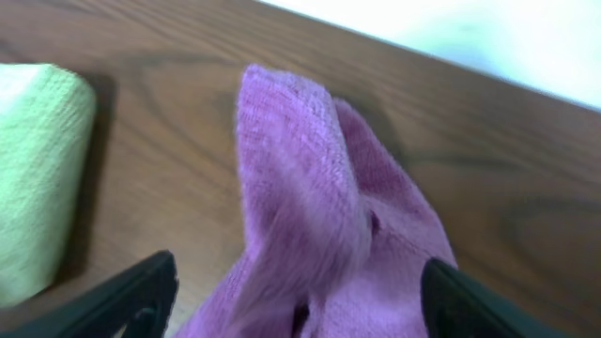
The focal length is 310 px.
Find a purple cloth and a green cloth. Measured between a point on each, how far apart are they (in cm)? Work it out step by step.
Purple cloth: pixel (345, 233), depth ≈ 13.9 cm
Green cloth: pixel (47, 97), depth ≈ 19.5 cm
Difference across the image ≈ 19.8 cm
Depth difference = 19.5 − 13.9 = 5.6 cm
Total distance = √(difference across the image² + depth difference²) = √(19.8² + 5.6²) = 20.6 cm
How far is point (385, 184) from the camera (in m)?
0.185
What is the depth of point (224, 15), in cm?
25.4
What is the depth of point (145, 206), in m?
0.202
